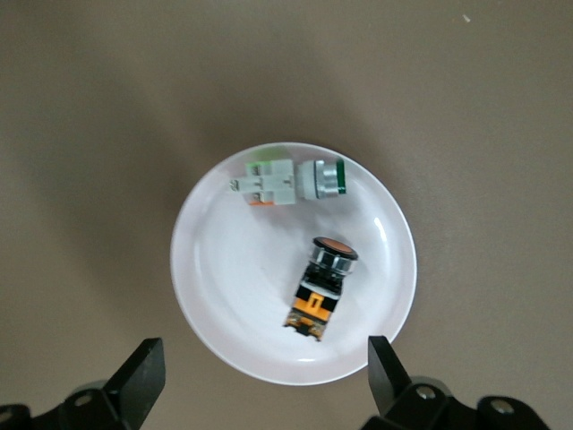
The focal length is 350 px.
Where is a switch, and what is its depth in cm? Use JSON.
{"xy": [321, 288], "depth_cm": 23.6}
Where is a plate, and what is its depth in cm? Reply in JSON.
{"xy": [207, 268], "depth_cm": 28.4}
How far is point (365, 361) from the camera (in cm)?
25.9
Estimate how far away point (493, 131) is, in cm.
23.9
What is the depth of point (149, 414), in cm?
31.7
